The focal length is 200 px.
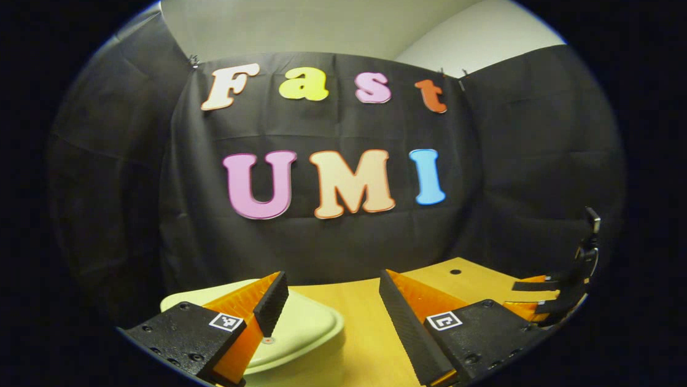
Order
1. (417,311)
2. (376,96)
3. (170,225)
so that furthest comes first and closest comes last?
(376,96) → (170,225) → (417,311)

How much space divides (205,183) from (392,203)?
79.8cm

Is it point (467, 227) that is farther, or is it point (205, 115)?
point (467, 227)

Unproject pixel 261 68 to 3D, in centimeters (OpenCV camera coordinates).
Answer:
(-41.5, -72.5, 73.7)

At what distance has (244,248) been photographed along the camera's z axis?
0.684 meters

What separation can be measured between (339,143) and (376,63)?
0.656m

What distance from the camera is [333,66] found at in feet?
2.709

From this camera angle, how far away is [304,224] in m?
0.740

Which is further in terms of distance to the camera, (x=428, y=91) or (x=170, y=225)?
(x=428, y=91)

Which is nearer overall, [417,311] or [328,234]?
[417,311]

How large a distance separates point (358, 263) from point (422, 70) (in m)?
1.315

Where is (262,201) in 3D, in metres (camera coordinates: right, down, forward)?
(-0.313, 0.039, 0.707)

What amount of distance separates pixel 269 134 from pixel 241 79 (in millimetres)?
414

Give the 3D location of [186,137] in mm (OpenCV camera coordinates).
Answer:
(-701, -275, 627)

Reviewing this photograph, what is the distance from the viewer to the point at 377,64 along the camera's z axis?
88.4 centimetres

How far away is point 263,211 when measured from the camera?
27.76 inches

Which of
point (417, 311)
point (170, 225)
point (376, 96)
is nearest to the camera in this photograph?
point (417, 311)

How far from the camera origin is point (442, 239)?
86.7cm

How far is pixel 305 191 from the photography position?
745mm

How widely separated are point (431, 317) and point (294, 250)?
2.372 ft

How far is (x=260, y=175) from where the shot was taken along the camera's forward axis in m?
0.708

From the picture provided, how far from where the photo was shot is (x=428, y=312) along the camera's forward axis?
86 millimetres

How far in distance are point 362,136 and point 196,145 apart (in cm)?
74.0
